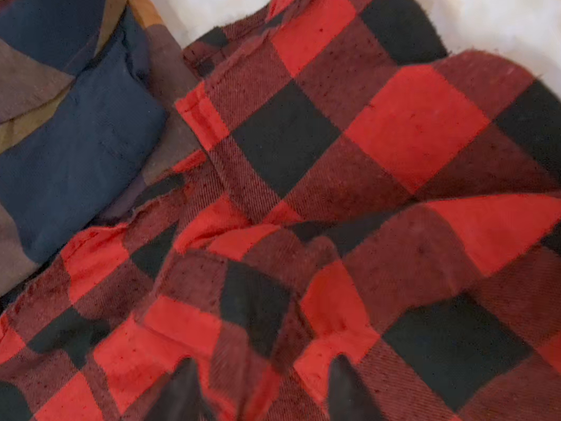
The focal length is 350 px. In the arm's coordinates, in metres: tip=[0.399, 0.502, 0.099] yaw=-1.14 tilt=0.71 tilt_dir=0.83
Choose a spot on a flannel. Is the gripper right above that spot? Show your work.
Flannel: at (21, 73)
Going straight down, the gripper lands at: (310, 315)
Error right in the image ~ -0.157 m
Error up in the image ~ 0.125 m
Image right, in the arm's axes = (cos(yaw), sin(yaw)) = (cos(-1.14), sin(-1.14)) = (0.418, -0.909)
Image up, in the arm's axes = (-sin(yaw), cos(yaw)) = (0.909, 0.418)
Move = error right * image right + error up * image up = -0.157 * (0.418, -0.909) + 0.125 * (0.909, 0.418) = (0.048, 0.195) m
Target = tip + move = (0.399, 0.502) + (0.048, 0.195) = (0.447, 0.697) m
Length of the move = sqrt(0.048**2 + 0.195**2) = 0.201 m
Lined up (within 0.02 m)? 0.201 >= 0.02, so no
